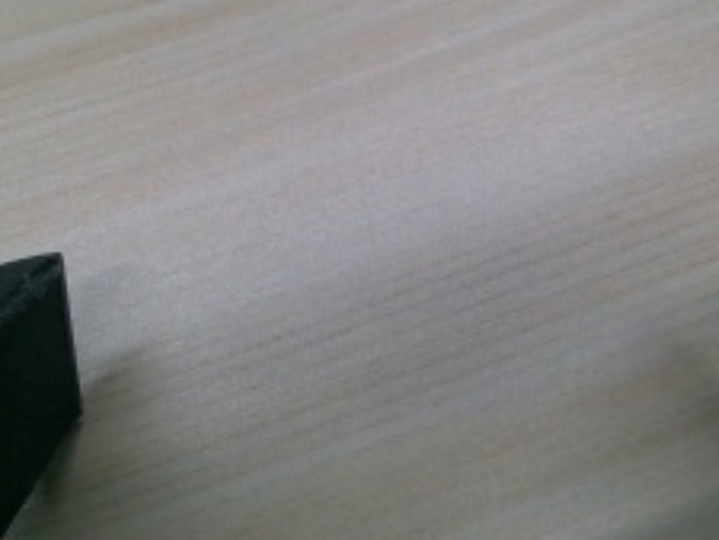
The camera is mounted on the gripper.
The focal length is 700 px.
estimated 3D distance, the spot at x=659, y=23 to the spot at x=7, y=55	12 centimetres
estimated 3D distance, the spot at x=186, y=333 to the spot at x=129, y=91	5 centimetres
estimated 3D distance, the spot at x=324, y=55 to the spot at x=209, y=257	4 centimetres
the spot at x=209, y=257 depth (from camera)	11 centimetres
the spot at x=186, y=333 distance from viewpoint	10 centimetres
estimated depth of the spot at x=7, y=55	13 centimetres
measured depth of the spot at x=388, y=362	10 centimetres
